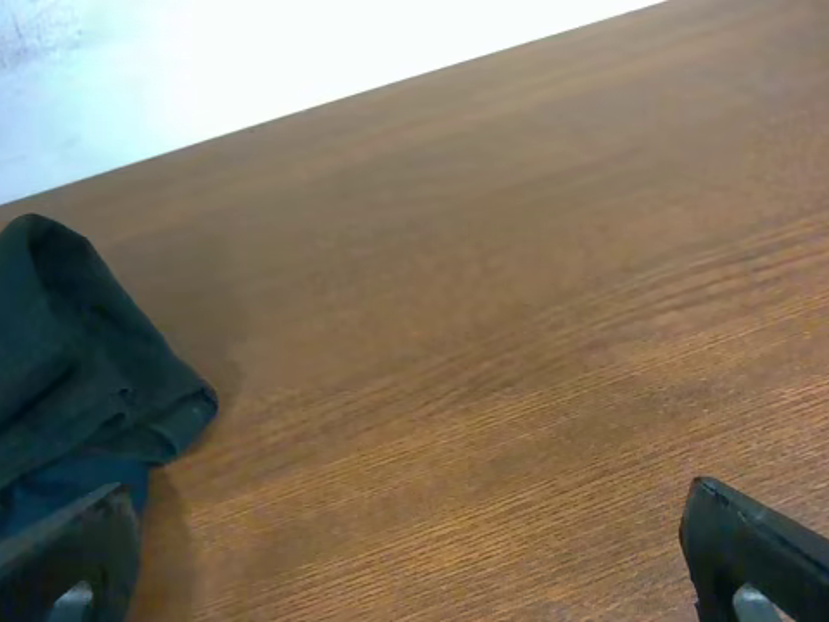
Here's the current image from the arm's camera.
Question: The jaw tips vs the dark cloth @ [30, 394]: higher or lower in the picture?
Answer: Lower.

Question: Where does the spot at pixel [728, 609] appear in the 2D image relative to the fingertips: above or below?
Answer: Below.

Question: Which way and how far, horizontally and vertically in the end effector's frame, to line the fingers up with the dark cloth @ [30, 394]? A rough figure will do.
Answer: Left: 18 centimetres / down: 8 centimetres.

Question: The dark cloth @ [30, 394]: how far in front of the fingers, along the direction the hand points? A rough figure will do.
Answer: Roughly 15 centimetres.

